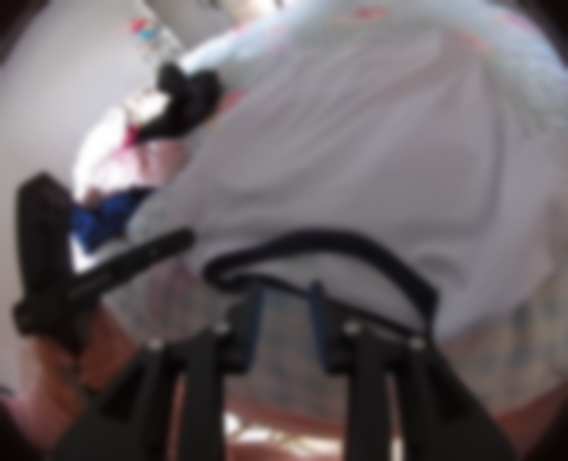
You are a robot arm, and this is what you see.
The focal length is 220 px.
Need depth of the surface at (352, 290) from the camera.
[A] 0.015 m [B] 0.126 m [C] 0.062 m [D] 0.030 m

B

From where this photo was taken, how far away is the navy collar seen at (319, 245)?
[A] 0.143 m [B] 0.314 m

A

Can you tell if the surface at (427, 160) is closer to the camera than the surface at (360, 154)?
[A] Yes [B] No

A

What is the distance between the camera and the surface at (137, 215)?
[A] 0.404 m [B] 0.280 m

B

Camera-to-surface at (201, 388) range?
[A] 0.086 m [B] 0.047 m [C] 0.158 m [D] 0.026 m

B

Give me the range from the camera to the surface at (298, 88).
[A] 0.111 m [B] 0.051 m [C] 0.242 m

C

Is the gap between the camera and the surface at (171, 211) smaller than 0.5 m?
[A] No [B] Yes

B

